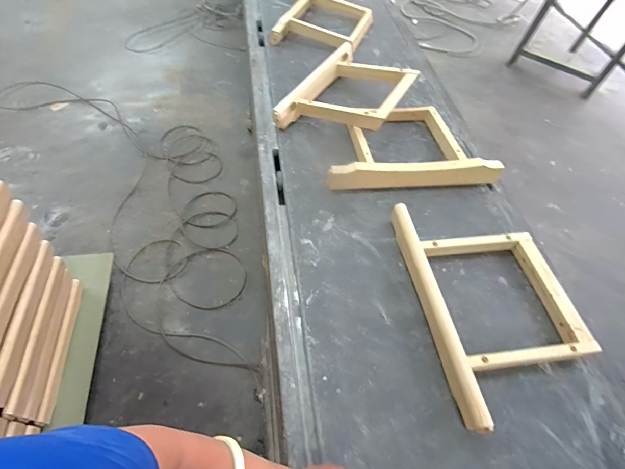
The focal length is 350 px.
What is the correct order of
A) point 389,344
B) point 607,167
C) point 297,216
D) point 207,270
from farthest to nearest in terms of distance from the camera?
point 607,167 > point 207,270 > point 297,216 > point 389,344

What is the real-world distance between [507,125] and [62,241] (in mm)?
2647

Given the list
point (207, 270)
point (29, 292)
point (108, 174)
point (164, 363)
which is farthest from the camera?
point (108, 174)

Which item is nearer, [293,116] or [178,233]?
[293,116]

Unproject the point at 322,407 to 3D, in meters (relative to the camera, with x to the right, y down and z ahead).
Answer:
(0.017, 0.333, 0.683)

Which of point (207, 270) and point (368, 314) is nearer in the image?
point (368, 314)

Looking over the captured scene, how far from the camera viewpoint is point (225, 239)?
5.512 ft

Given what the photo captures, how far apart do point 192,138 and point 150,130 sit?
14.47 inches

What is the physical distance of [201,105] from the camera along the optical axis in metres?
2.197

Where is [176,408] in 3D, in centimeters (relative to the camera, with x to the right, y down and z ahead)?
(-50.1, 63.7, 125.8)

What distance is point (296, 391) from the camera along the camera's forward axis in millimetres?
693

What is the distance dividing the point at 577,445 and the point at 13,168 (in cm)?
258.1

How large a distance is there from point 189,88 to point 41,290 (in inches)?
62.40

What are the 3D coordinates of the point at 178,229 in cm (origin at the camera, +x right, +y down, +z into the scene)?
(-67.2, -2.8, 169.0)

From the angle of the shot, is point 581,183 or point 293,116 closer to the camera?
point 293,116

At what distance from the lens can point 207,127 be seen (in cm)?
202.4

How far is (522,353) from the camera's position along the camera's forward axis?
737 mm

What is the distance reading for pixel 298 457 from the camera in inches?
25.20

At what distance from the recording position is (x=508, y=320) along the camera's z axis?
79.6 cm

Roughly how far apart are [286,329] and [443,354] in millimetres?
322

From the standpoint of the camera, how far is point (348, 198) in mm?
956

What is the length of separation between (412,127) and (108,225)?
1475 millimetres

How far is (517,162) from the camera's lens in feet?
6.902
